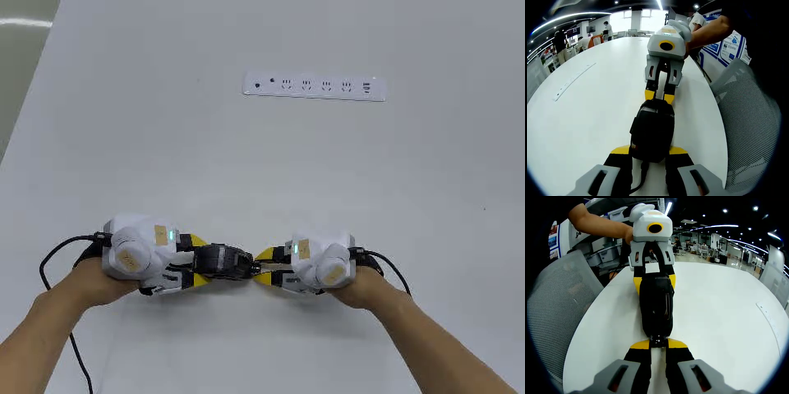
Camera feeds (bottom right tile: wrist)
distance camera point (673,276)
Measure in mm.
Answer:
173mm
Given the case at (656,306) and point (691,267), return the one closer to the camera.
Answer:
The case at (656,306)
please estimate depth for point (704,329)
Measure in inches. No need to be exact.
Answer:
6in
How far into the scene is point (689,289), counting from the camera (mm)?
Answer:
248mm
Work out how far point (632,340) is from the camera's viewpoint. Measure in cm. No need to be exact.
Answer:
13cm
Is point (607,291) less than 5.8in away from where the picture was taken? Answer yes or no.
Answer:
No
